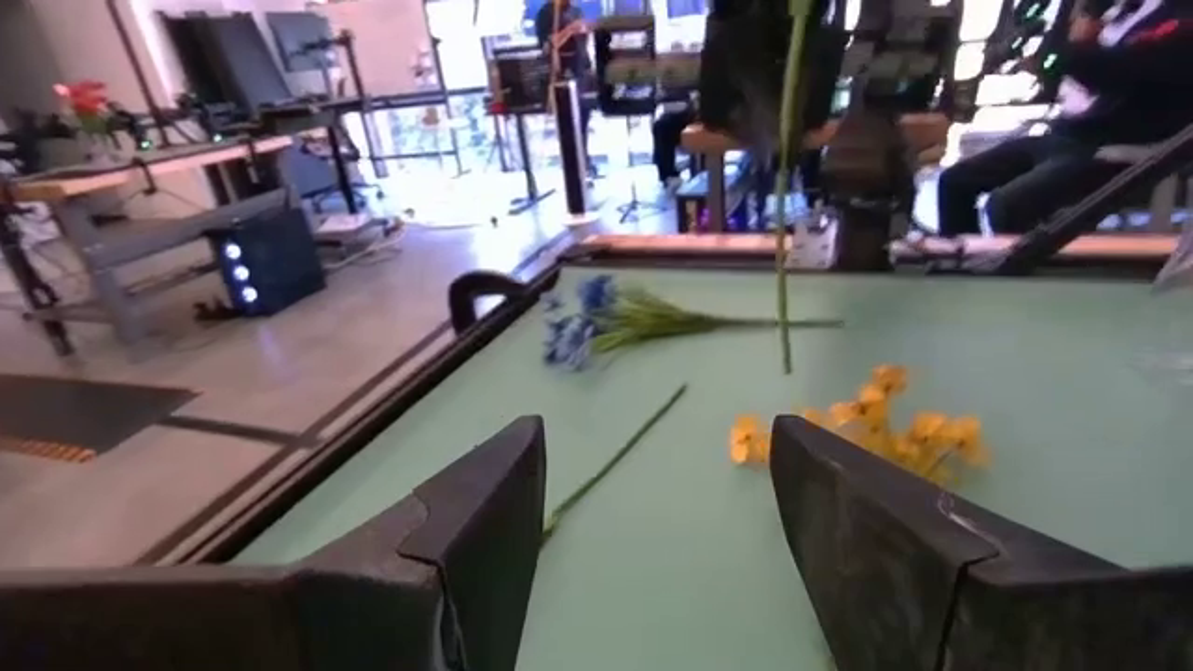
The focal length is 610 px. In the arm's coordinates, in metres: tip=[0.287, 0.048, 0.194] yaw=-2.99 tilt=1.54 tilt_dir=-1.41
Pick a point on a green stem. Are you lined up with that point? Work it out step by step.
Green stem: pixel (565, 506)
Where the gripper would land if lowered straight down: below the picture
Offset right in the picture ≈ -0.050 m
Offset up in the picture ≈ 0.229 m
Picture right, in the arm's axes = (cos(yaw), sin(yaw)) = (cos(-2.99), sin(-2.99)) = (-0.989, -0.151)
Picture up, in the arm's axes = (-sin(yaw), cos(yaw)) = (0.151, -0.989)
Move = offset right * picture right + offset up * picture up = -0.050 * (-0.989, -0.151) + 0.229 * (0.151, -0.989) = (0.084, -0.219) m
Target = tip + move = (0.287, 0.048) + (0.084, -0.219) = (0.371, -0.171) m
Length of the move = sqrt(0.084^2 + (-0.219)^2) = 0.235 m
Lined up (within 0.02 m)? 0.235 >= 0.02, so no
